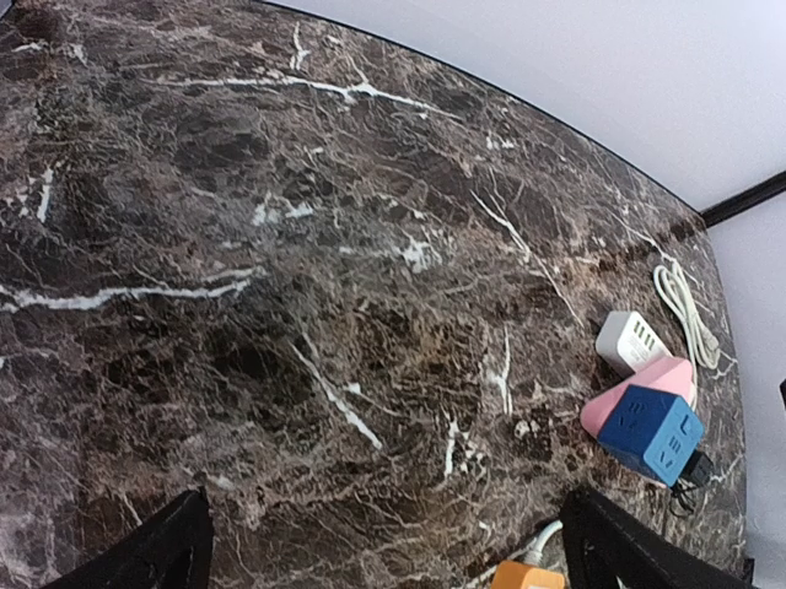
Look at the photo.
**Question:** If the next step is backing off from the blue cube seen at (653,430), which way, right or left in the camera image, should the gripper head?
**Answer:** left

**Question:** If the image were rotated 180 degrees, which side would the white plug be on, left or right?
**Answer:** left

